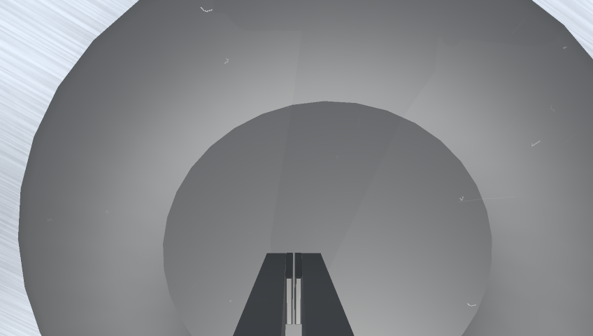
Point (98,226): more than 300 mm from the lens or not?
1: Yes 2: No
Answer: 2
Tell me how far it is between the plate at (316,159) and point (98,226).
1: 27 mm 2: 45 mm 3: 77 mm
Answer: 3
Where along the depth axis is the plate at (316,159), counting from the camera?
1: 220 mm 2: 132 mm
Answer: 2
